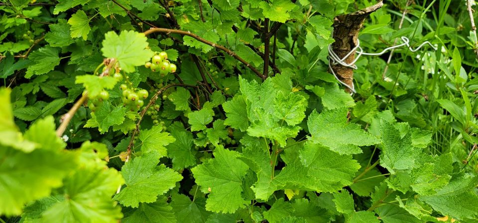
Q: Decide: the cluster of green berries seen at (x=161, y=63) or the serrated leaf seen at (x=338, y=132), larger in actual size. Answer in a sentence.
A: I'd go with the serrated leaf.
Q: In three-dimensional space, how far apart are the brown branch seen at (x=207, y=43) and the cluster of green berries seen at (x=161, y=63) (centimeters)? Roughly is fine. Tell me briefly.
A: Best guess: 12cm.
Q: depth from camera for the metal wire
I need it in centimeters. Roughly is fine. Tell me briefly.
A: About 72cm from the camera.
